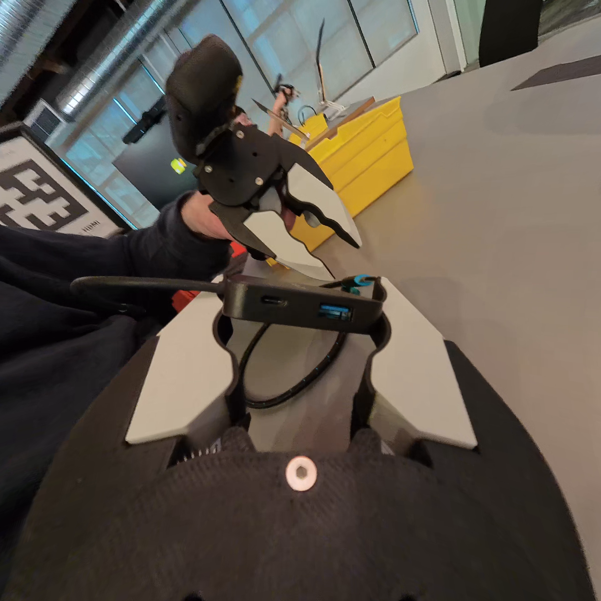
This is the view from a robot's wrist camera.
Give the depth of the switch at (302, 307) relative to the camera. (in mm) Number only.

89

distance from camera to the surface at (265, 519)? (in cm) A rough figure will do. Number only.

4

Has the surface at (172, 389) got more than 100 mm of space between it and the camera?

no

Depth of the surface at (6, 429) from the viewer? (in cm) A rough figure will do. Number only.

20

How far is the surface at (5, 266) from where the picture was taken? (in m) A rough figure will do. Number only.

0.29

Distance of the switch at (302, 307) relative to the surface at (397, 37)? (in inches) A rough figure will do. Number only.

227

